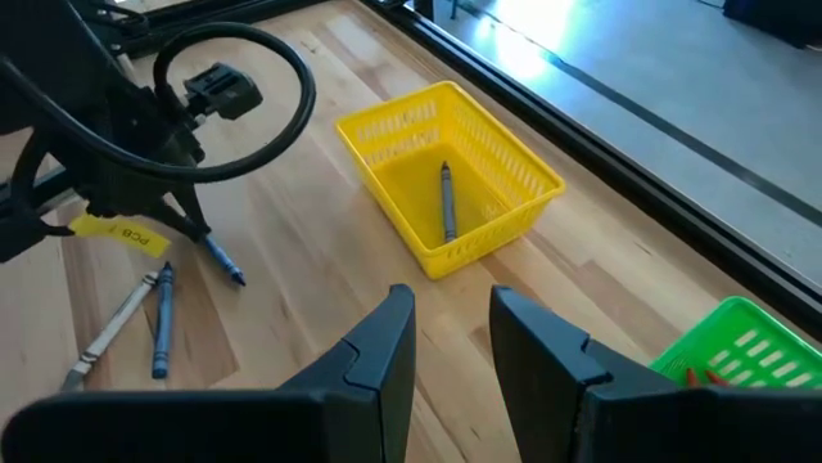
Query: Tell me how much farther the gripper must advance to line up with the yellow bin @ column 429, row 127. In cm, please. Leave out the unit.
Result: 28.9
